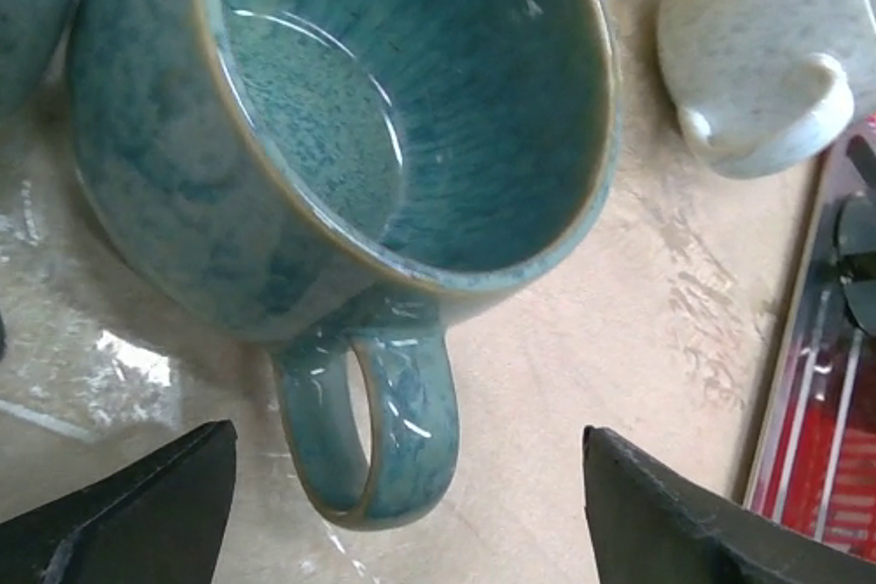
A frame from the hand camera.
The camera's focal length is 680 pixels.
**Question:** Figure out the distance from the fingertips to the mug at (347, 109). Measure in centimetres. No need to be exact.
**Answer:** approximately 10 cm

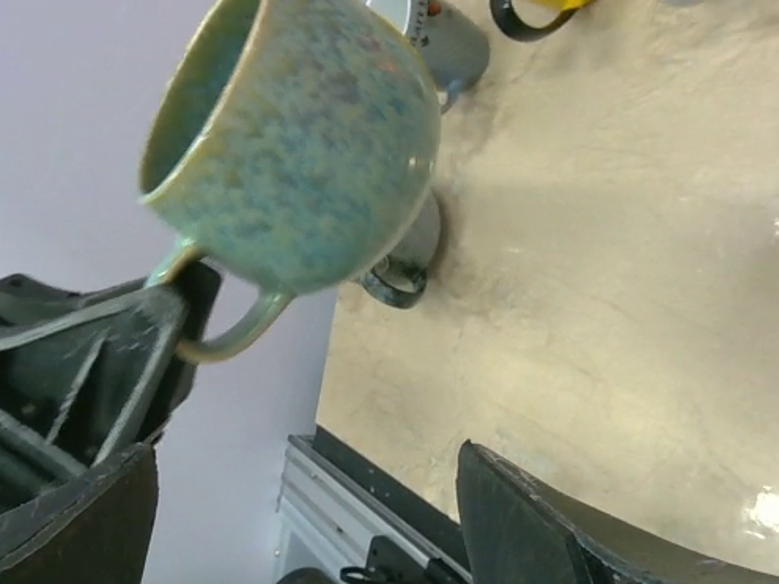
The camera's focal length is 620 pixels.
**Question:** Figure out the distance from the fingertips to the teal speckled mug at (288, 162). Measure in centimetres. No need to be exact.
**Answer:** approximately 10 cm

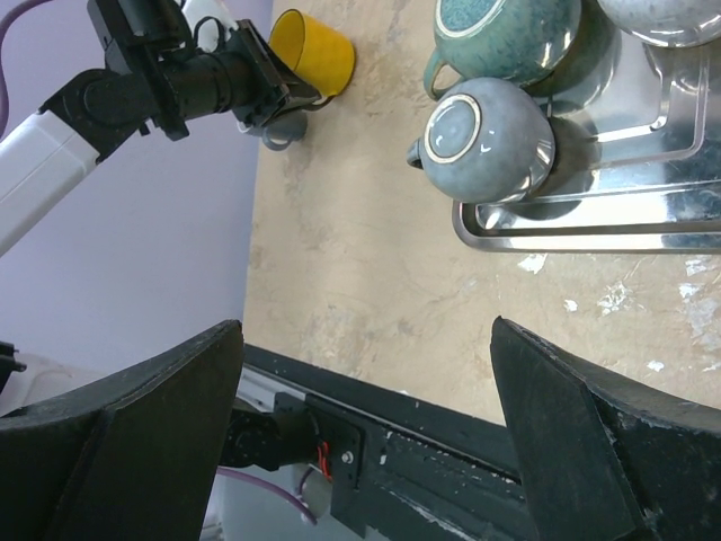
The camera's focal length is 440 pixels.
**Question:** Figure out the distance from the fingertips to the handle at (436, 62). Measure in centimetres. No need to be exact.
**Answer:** approximately 31 cm

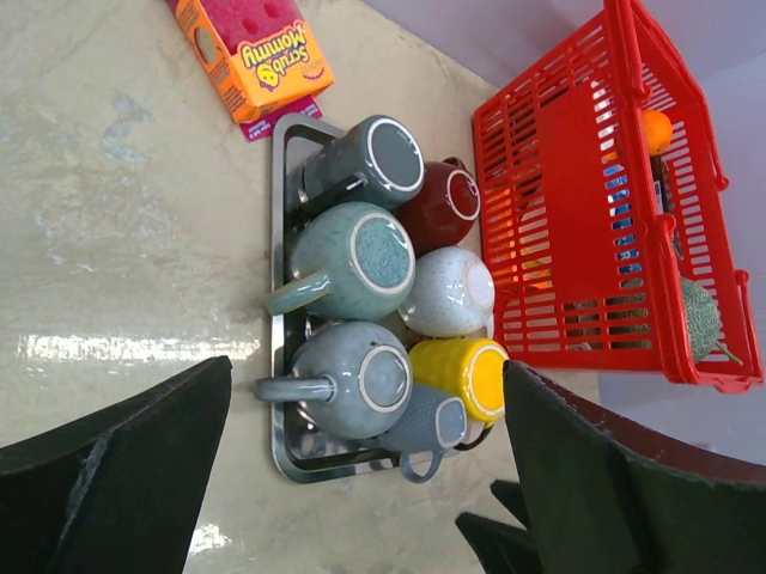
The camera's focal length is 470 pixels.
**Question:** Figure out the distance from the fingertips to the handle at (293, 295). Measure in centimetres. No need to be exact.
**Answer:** approximately 23 cm

